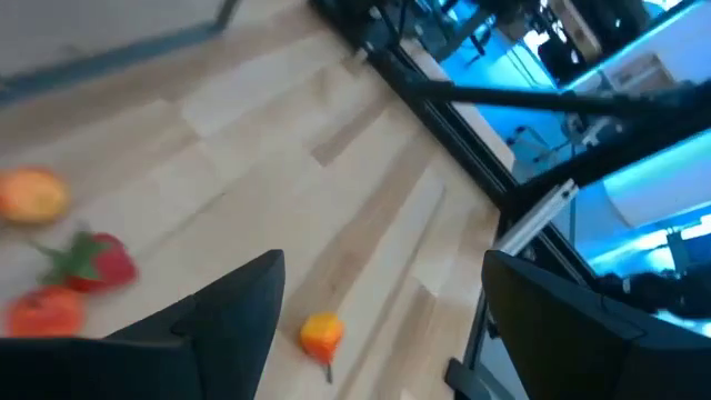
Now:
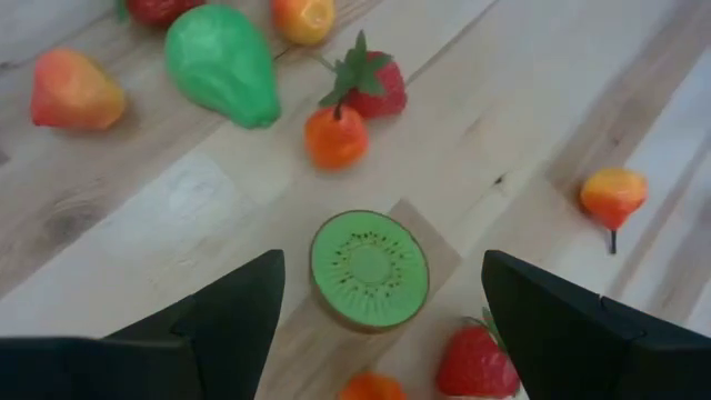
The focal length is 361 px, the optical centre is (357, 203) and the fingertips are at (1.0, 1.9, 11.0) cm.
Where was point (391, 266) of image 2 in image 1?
out of view
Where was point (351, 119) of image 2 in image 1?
[56, 304]
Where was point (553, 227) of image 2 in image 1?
[279, 369]
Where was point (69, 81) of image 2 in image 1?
out of view
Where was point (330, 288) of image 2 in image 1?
out of view
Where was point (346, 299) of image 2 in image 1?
out of view
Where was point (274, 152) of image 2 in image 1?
out of view
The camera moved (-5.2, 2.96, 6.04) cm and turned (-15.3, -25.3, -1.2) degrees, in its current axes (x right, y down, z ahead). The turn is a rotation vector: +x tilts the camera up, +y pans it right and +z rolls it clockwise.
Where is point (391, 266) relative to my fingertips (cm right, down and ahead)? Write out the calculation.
Same point in image 1: out of view, so can't triangulate
Estimated depth ≈ 14.6 cm
Right of the camera = (x − centre x) × depth ÷ focal length = (391 − 357) × 14.6 ÷ 361 = 1.4 cm
Down from the camera = (y − centre y) × depth ÷ focal length = (266 − 203) × 14.6 ÷ 361 = 2.5 cm
Offset = (right, down, depth) − fingertips = (1.4, 2.5, 14.6) − (1.0, 1.9, 11.0) = (0.4, 0.6, 3.6) cm
Would the fingertips close on that exact spot? no
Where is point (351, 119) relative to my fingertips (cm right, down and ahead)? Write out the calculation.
Same point in image 1: (56, 304)
Lens distortion: small
Corrected for the turn = (56, 304) rotated by (15.3, 25.3, 1.2) degrees = (268, 190)
Disparity in x = 268 − 351 = -83 px
Pixels from centre = 268 − 357 = -89 px
Depth = (focal length × move right − pixels from centre × move ahead) ÷ disparity = (361 × (-5.2) − (-89) × 6.04) ÷ (-83) = (-1877.2 − (-537.56)) ÷ (-83) = -1339.64 ÷ (-83) = 16.1 cm
Right of the camera = (x − centre x) × depth ÷ focal length = (351 − 357) × 16.1 ÷ 361 = -0.3 cm
Down from the camera = (y − centre y) × depth ÷ focal length = (119 − 203) × 16.1 ÷ 361 = -3.7 cm
Offset = (right, down, depth) − fingertips = (-0.3, -3.7, 16.1) − (1.0, 1.9, 11.0) = (-1.3, -5.6, 5.1) cm
Would the fingertips close on that exact spot? no
